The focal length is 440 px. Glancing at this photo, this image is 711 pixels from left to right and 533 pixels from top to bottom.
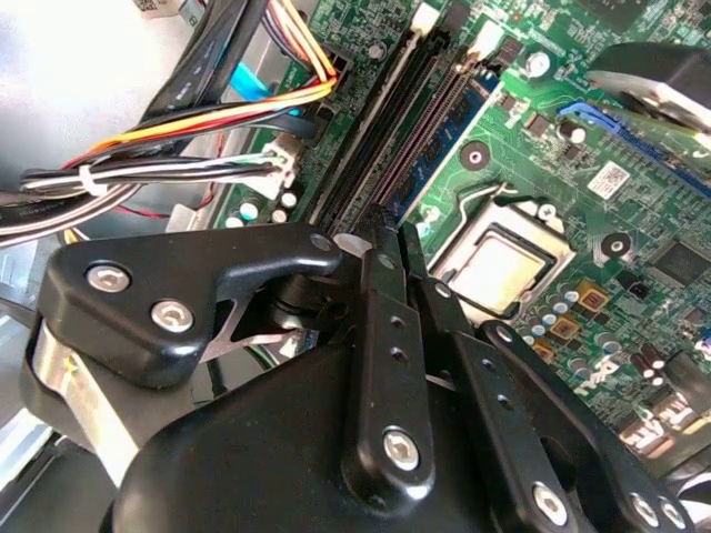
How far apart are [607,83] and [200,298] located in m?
0.128

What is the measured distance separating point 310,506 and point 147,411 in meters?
0.030

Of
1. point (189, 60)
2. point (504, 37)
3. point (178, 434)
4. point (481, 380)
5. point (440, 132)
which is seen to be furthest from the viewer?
point (440, 132)

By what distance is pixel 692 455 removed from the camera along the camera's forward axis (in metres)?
0.177

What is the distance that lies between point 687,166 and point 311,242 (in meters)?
0.122

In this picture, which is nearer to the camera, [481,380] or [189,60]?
[481,380]

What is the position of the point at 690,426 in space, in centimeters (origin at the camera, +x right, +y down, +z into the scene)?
(17.0, 8.3, 22.0)

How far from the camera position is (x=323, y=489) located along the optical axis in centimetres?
6.2

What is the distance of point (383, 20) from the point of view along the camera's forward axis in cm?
15.5

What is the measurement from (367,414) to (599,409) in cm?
21.8

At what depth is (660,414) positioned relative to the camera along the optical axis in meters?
0.226

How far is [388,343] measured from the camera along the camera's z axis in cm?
8.7

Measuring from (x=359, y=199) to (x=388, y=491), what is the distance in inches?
5.30

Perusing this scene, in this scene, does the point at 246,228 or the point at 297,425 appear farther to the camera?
the point at 246,228

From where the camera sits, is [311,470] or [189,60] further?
[189,60]

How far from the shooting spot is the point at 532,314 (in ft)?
0.673

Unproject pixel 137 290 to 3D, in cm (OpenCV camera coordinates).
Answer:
(-3.7, 0.5, 7.5)

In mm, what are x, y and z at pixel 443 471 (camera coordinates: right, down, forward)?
(15, 35, 73)

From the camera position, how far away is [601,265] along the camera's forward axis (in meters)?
0.195

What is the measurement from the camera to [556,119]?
167 millimetres

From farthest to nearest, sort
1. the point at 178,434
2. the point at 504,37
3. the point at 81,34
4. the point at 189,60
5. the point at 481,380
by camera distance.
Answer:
the point at 81,34 > the point at 504,37 > the point at 189,60 > the point at 481,380 > the point at 178,434

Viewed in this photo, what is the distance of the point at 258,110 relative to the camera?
0.429 ft

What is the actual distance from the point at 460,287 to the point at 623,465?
4.56 inches
